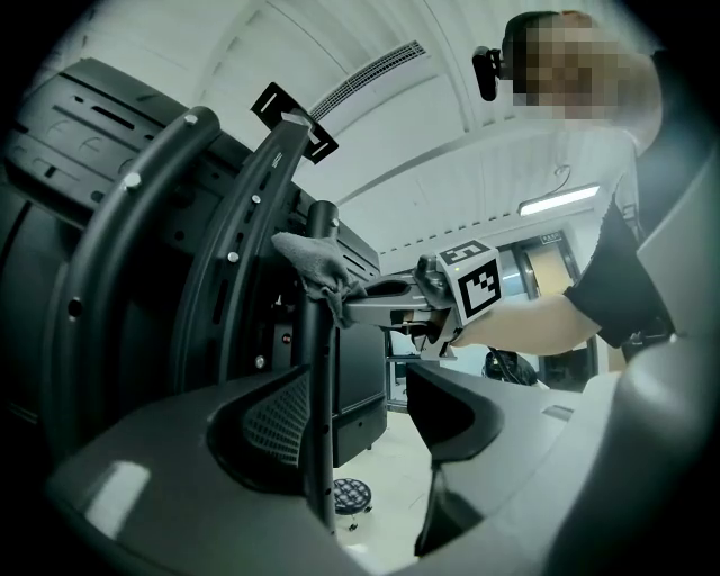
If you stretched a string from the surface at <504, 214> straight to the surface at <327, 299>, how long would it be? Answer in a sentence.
The actual distance between the surface at <504, 214> and the surface at <327, 299> is close to 318.4 centimeters.
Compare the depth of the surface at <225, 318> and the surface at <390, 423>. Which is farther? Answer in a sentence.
Of the surface at <225, 318> and the surface at <390, 423>, the one sitting further away is the surface at <390, 423>.
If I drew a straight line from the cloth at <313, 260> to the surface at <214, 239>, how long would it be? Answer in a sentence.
A string stretched from the cloth at <313, 260> to the surface at <214, 239> would measure 11.2 centimeters.
